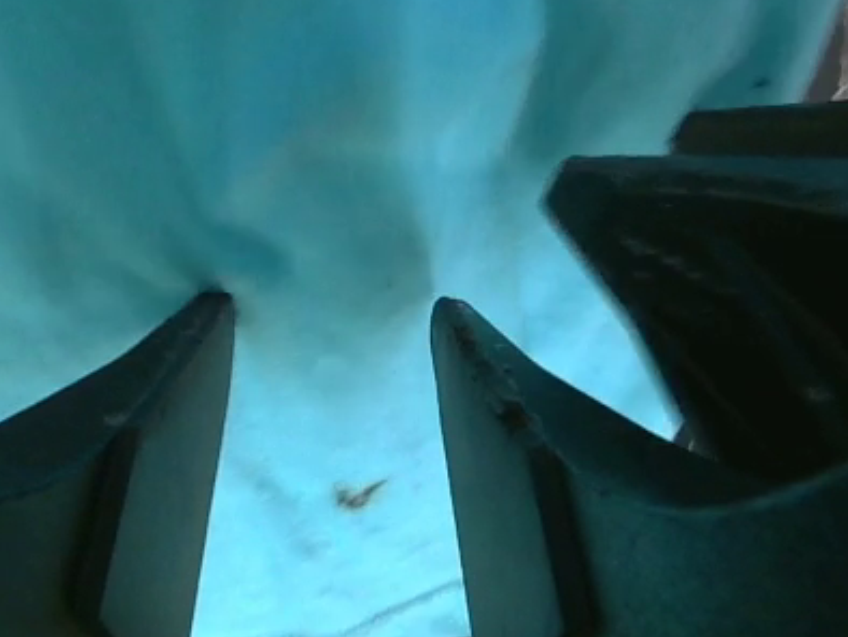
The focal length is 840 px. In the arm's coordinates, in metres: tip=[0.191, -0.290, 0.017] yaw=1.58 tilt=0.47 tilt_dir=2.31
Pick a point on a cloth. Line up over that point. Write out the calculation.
Cloth: pixel (74, 7)
Where the gripper would land: (320, 308)
Gap right in the picture ≈ -0.034 m
Gap up in the picture ≈ 0.059 m
Picture right, in the arm's axes = (cos(yaw), sin(yaw)) = (cos(1.58), sin(1.58)) = (-0.009, 1.000)
Picture up, in the arm's axes = (-sin(yaw), cos(yaw)) = (-1.000, -0.009)
Move = gap right * picture right + gap up * picture up = -0.034 * (-0.009, 1.000) + 0.059 * (-1.000, -0.009) = (-0.059, -0.035) m
Target = tip + move = (0.191, -0.290) + (-0.059, -0.035) = (0.132, -0.325) m
Distance to move = sqrt((-0.059)^2 + (-0.035)^2) = 0.069 m
Lined up before the move (within 0.02 m)? 0.069 >= 0.02, so no
